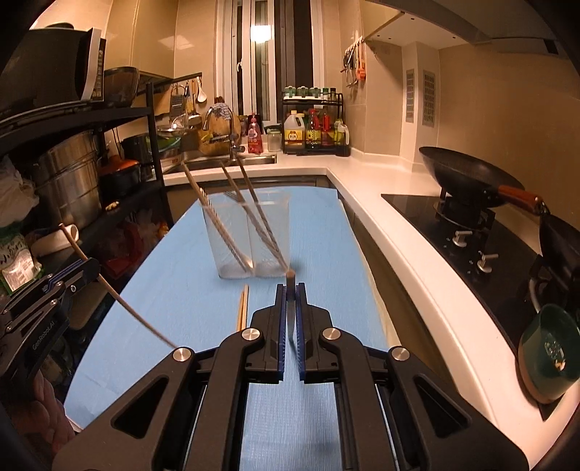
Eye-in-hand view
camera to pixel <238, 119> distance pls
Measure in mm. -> Around 1312 millimetres
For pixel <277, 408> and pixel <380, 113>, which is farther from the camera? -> Pixel <380, 113>
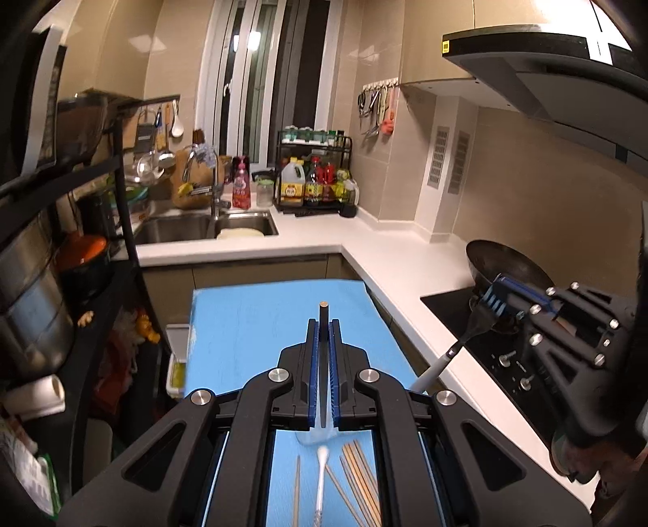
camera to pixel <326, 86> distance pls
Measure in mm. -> Around 1203 millimetres
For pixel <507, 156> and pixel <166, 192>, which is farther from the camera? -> Pixel <166, 192>
